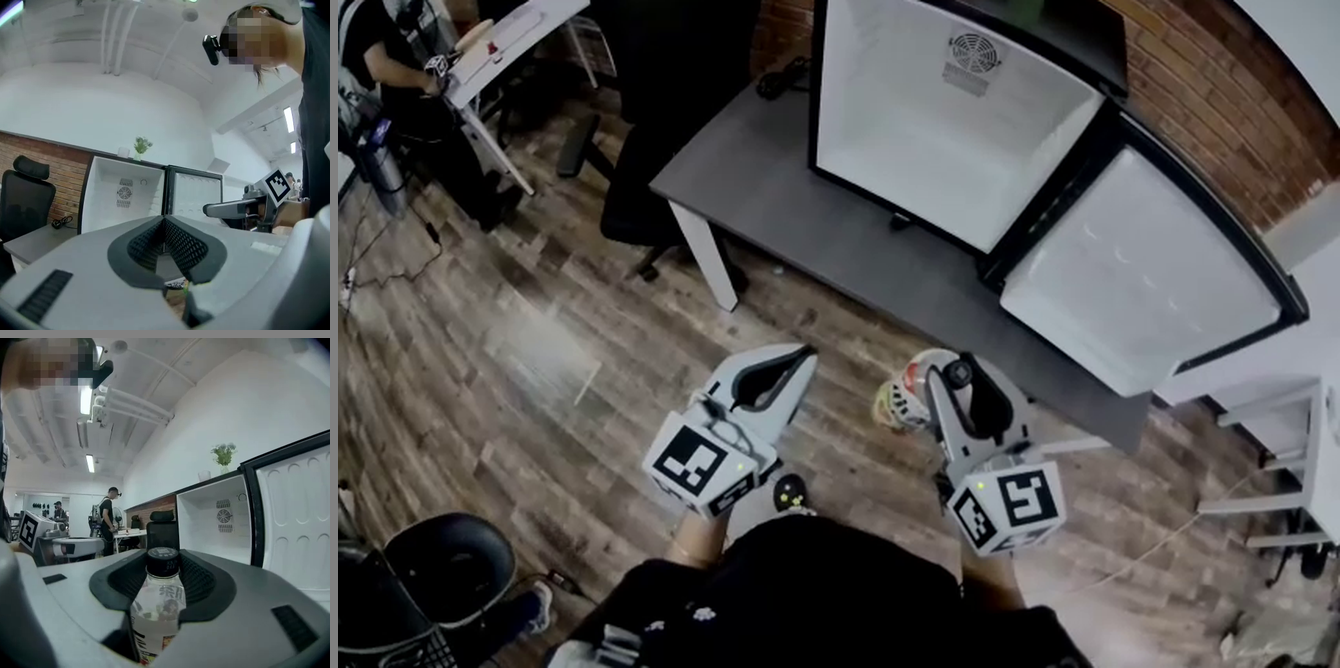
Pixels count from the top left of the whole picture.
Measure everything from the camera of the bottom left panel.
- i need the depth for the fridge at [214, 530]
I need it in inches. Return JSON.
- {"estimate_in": 23.2}
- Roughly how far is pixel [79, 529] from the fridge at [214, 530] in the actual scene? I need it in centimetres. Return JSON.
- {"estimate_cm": 535.5}
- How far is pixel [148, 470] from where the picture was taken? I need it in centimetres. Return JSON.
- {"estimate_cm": 226.8}
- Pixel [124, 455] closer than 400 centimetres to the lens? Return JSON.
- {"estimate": true}
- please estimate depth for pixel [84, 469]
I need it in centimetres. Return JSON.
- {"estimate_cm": 389.6}
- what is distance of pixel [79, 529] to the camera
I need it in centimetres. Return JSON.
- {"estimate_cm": 357.4}
